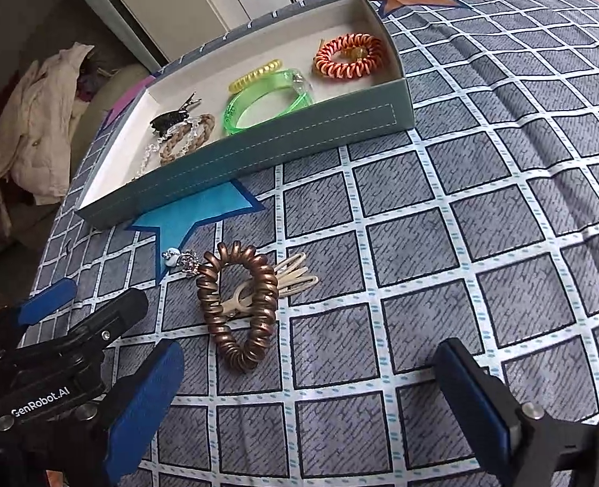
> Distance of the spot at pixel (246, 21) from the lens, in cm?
~111.3 centimeters
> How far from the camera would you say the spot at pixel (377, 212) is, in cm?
~16.3 centimeters
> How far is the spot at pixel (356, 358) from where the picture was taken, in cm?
~13.1 centimeters
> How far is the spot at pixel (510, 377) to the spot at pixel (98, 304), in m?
~0.273 meters
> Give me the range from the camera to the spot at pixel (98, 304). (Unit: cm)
~22.6 centimeters
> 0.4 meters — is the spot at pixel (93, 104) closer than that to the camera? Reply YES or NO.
NO
